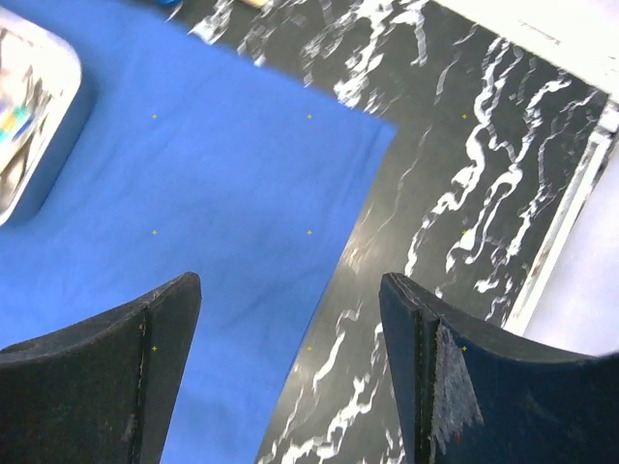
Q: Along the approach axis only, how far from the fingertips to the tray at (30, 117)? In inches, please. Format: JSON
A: {"answer_in": 7.9}
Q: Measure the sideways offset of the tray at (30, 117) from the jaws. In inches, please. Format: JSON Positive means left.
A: {"left_in": 8.8}
